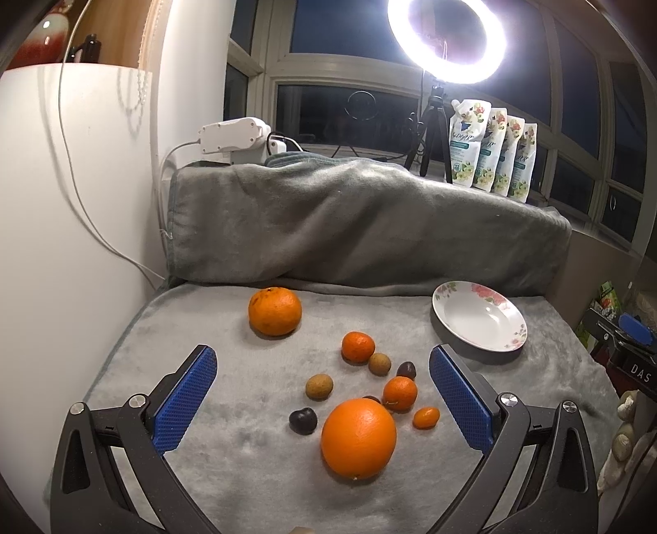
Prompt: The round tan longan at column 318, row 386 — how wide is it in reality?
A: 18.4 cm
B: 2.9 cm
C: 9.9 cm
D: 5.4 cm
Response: B

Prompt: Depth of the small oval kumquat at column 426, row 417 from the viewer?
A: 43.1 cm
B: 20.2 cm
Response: B

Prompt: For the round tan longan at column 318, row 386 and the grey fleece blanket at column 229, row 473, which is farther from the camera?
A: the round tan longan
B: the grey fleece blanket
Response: A

